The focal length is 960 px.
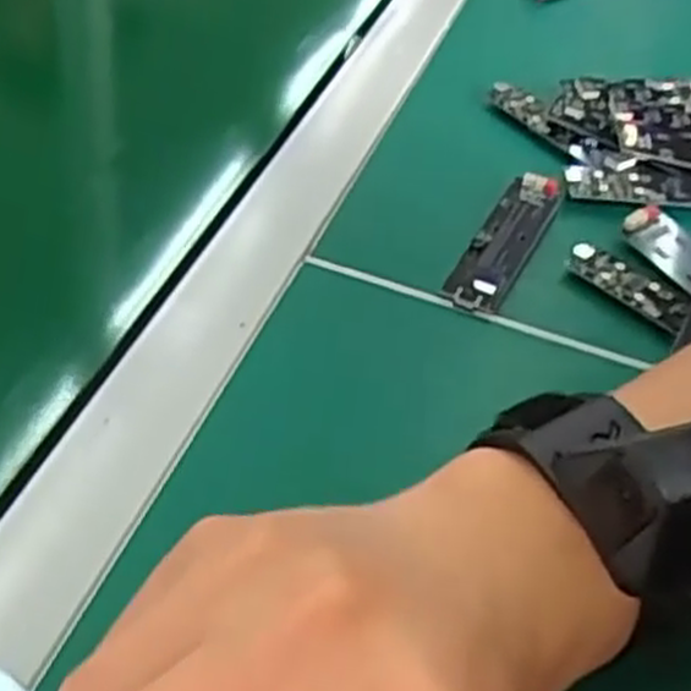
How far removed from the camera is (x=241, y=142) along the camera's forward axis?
6.990 feet

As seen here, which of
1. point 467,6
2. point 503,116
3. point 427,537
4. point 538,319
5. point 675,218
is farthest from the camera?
point 467,6

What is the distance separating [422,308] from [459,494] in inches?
6.58

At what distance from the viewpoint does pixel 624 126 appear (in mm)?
503

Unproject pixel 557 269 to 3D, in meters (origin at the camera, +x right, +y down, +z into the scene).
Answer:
(0.089, -0.033, 0.431)

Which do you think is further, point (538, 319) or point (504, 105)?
point (504, 105)

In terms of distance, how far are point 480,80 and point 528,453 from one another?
0.334 meters

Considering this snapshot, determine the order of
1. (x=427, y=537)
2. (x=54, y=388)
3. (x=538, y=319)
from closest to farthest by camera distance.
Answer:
(x=427, y=537) → (x=538, y=319) → (x=54, y=388)

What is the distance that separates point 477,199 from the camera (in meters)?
0.481

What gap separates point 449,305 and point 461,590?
200 millimetres

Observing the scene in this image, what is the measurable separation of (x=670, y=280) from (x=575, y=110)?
117mm

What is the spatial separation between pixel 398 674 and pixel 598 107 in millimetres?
393

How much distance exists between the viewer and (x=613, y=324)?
0.407m

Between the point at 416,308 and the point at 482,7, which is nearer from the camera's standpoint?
the point at 416,308

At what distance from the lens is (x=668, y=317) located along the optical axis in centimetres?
40.7

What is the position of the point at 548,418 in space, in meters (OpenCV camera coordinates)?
(0.053, 0.019, 0.271)

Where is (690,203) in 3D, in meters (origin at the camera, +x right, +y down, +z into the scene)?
(0.156, -0.066, 0.467)

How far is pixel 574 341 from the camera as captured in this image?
399 millimetres

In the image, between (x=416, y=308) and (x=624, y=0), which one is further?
(x=624, y=0)

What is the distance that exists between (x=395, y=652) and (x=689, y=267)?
299 mm

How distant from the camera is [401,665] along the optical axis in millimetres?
182

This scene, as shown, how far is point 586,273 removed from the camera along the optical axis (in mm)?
422

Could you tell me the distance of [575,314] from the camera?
0.410 meters
